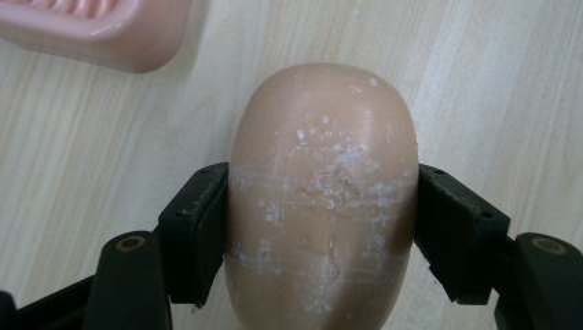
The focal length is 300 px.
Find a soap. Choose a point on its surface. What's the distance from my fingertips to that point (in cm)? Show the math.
Where the fingertips would meet: pixel (317, 185), depth ≈ 11.4 cm
Soap: pixel (325, 165), depth ≈ 7.3 cm
Ahead = object depth - fingertip depth = 7.3 - 11.4 = -4.1 cm
Right of the fingertips ≈ -0.1 cm
Down from the fingertips ≈ -0.7 cm
Straight-line distance = √(ahead² + right² + down²) = √((-4.1)² + (-0.1)² + (-0.7)²) = 4.2 cm
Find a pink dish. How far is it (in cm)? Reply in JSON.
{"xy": [123, 35], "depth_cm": 10.5}
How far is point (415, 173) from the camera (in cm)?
8.2
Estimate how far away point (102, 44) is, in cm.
10.7
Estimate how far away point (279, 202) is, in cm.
7.3
